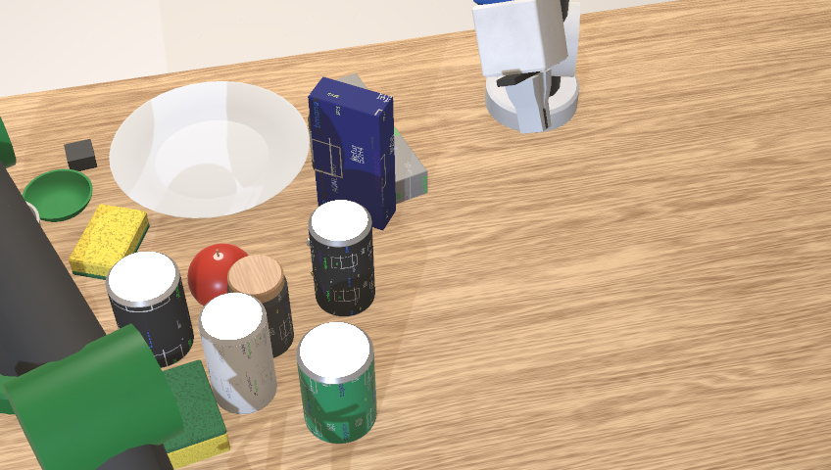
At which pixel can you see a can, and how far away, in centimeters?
(152,304), 119.5 centimeters

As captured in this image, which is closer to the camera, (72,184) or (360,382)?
(360,382)

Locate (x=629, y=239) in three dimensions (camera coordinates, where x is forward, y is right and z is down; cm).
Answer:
(139.4, 24.6, 0.5)

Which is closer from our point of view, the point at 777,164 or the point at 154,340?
the point at 154,340

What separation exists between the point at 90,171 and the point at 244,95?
0.215 m

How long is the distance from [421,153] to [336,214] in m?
0.267

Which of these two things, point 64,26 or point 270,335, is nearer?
point 270,335

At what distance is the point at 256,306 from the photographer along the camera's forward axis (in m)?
1.172

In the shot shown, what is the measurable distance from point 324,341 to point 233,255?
18.9 cm

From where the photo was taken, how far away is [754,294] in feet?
4.386

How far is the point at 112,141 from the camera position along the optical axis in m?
1.474

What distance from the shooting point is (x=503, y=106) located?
1.502 meters

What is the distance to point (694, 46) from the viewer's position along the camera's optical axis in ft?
5.348

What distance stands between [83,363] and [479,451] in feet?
1.561

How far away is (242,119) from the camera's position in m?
1.528

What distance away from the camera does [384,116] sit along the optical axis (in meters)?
1.290

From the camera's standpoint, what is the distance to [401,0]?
2.838 m

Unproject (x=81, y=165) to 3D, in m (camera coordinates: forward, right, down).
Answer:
(1.470, -0.405, -0.084)
